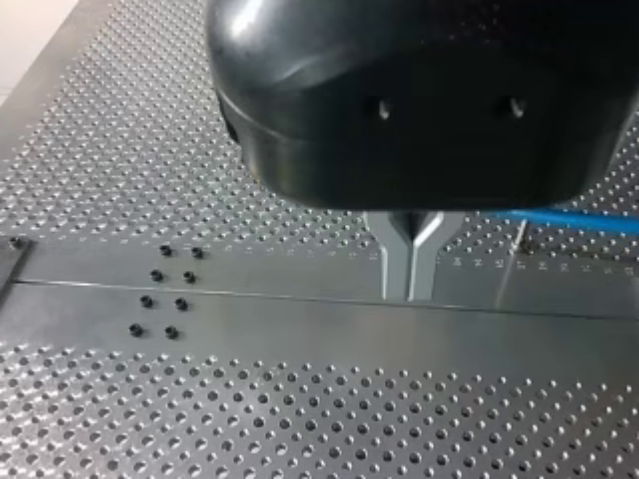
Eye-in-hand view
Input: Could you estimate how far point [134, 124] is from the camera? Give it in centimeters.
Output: around 72.3 centimeters
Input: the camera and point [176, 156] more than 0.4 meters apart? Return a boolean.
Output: true
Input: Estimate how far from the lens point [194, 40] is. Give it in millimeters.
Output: around 841 millimeters
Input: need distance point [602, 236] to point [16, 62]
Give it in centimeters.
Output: around 74.1 centimeters
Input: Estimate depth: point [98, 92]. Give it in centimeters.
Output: around 76.6 centimeters
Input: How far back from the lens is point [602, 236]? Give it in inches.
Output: around 22.9 inches
